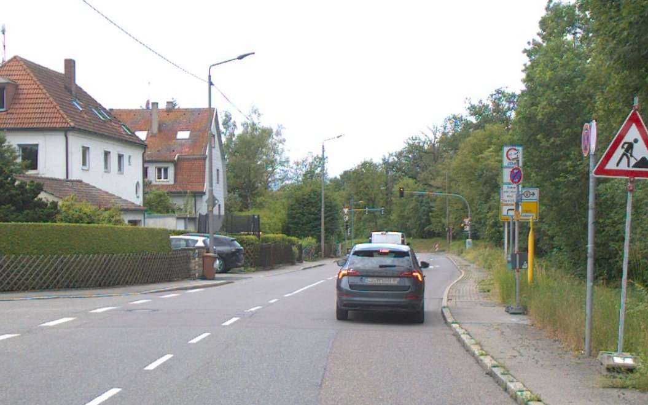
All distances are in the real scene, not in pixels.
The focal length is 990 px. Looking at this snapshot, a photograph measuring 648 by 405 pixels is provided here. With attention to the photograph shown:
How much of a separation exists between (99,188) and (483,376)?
3854 centimetres

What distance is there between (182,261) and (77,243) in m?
5.98

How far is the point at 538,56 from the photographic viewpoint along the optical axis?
4772 cm

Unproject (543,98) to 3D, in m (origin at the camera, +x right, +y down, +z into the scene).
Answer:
(9.56, -4.33, 43.59)

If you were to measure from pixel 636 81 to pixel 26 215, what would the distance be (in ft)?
74.8

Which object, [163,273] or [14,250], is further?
[163,273]

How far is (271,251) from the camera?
53.2 m

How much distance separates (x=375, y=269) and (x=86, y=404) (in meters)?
9.60

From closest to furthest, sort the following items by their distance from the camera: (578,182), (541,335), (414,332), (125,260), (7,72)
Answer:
(541,335) → (414,332) → (125,260) → (578,182) → (7,72)

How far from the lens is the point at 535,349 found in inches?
534

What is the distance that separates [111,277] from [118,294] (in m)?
2.30

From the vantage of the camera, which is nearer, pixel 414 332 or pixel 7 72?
pixel 414 332

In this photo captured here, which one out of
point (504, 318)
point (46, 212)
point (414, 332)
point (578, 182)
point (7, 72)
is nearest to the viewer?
point (414, 332)

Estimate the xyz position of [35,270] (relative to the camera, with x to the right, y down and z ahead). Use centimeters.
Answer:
(-798, 181, 2737)

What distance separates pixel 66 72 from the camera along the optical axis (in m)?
58.4

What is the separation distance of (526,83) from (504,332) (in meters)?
31.9

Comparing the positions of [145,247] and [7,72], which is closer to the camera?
[145,247]

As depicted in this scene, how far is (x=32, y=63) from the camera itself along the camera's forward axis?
186 ft

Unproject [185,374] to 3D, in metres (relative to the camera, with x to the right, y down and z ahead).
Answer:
(-1.61, 1.90, 11.43)

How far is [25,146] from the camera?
5199cm

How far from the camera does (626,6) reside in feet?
55.8

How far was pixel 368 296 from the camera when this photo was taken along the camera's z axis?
1819 centimetres

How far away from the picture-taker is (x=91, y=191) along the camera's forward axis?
45.7m
